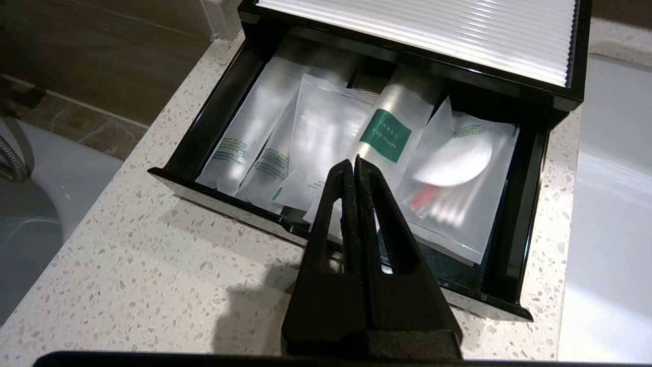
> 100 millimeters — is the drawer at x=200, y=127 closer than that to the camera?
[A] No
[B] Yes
[A]
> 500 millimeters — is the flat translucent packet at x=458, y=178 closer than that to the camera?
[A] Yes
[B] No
[A]
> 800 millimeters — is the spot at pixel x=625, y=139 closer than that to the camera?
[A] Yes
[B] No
[A]
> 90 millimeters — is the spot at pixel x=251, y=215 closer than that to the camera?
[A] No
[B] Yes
[A]
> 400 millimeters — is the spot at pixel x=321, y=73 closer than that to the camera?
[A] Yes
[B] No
[A]
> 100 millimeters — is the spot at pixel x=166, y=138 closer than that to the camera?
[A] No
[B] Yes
[A]
